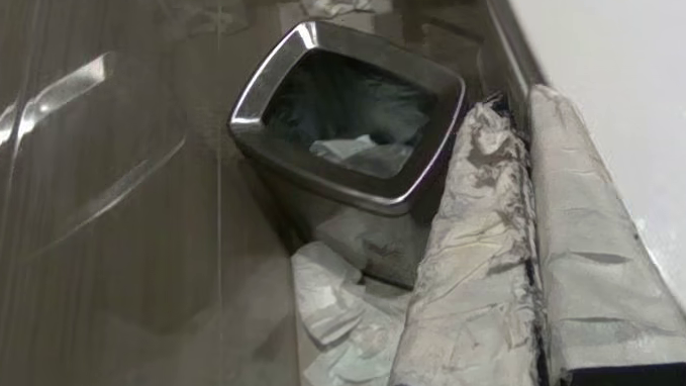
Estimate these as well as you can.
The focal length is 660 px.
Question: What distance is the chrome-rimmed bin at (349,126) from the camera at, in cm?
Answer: 89.9 centimeters

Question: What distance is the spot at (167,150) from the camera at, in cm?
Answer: 63.0 centimeters

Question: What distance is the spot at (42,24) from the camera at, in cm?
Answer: 45.9 centimeters

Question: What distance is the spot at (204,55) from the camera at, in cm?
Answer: 77.8 centimeters

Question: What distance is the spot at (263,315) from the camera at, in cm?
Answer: 83.2 centimeters

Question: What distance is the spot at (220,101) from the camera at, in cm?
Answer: 81.0 centimeters

